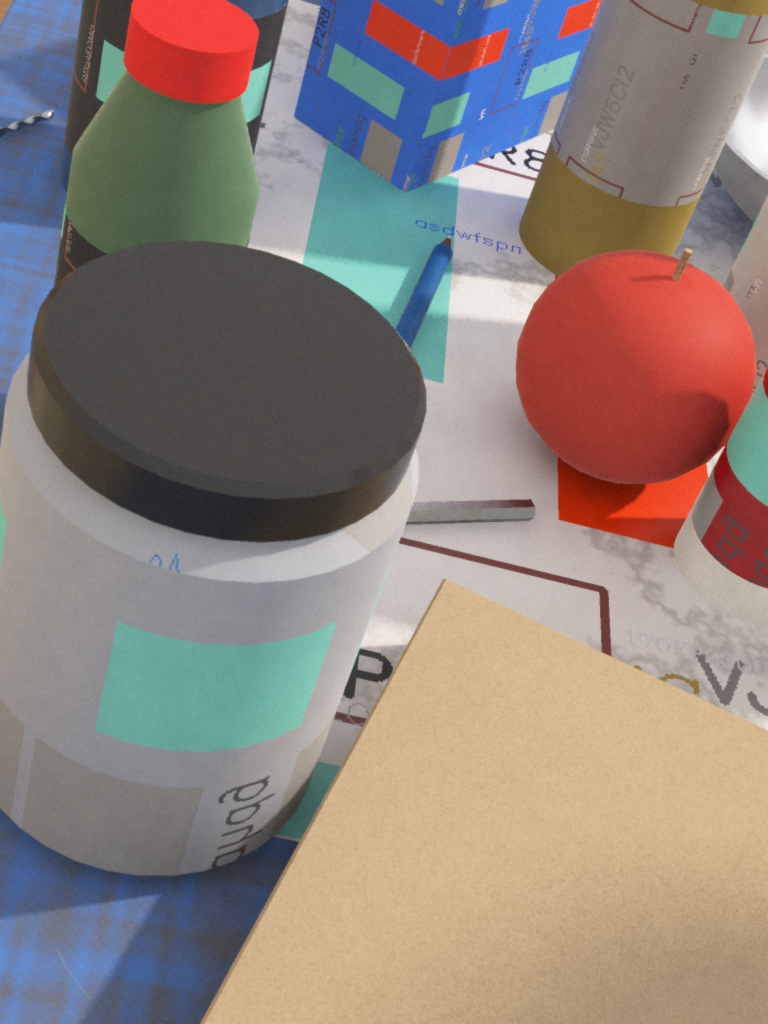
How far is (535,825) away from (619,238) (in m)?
0.277

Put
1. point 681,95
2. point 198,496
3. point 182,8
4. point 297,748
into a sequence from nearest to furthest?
point 198,496
point 297,748
point 182,8
point 681,95

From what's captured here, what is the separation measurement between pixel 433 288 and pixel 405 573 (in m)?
0.138

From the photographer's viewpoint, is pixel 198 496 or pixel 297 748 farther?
pixel 297 748

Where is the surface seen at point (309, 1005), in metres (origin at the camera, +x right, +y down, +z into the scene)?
(-0.015, 0.098, 0.305)

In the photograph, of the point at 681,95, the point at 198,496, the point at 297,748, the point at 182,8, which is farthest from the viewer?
the point at 681,95

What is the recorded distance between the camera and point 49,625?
0.979ft

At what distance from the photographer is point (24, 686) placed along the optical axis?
0.315m

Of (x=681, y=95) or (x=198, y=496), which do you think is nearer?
(x=198, y=496)

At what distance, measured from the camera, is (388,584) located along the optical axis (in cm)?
43.6

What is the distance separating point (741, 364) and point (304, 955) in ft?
0.772

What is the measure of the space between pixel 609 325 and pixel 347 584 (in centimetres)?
18.7

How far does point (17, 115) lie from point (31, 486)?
12.75 inches

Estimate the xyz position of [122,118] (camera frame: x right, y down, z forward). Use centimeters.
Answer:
(-6.2, -9.3, 36.4)

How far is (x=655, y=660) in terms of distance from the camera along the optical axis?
0.442m

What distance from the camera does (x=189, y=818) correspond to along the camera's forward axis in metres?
0.329

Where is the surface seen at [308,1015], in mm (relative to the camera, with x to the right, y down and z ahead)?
(-15, 100, 303)

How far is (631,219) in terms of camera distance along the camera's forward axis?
0.557m

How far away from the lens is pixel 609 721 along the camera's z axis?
382 millimetres

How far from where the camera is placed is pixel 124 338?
11.36 inches

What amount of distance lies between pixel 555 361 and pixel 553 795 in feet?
0.494

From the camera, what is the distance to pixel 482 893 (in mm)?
335

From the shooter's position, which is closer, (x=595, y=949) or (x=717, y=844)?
(x=595, y=949)
